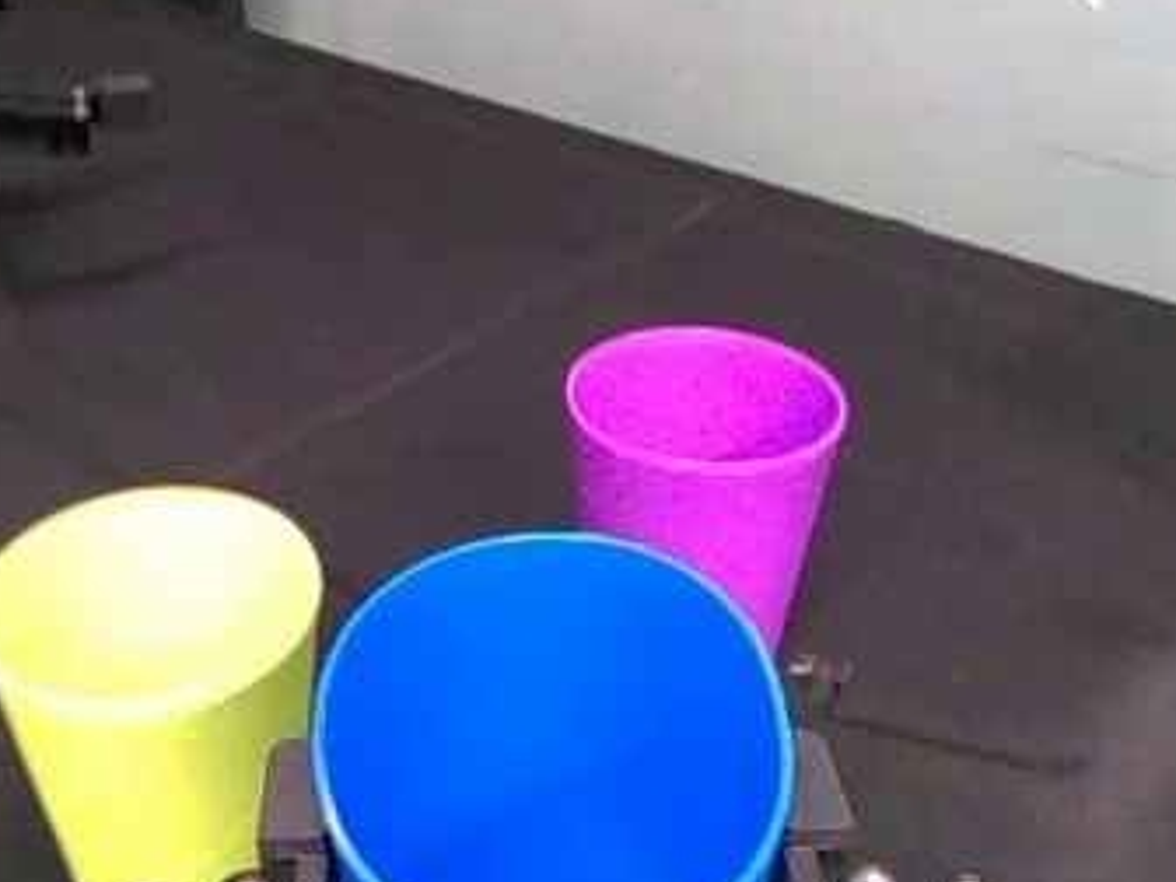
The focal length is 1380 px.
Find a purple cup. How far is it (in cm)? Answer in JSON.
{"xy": [701, 470], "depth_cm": 28.9}
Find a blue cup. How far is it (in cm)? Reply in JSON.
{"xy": [551, 852], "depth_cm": 20.2}
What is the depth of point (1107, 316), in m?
0.52
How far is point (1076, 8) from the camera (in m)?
0.77
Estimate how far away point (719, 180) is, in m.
0.65
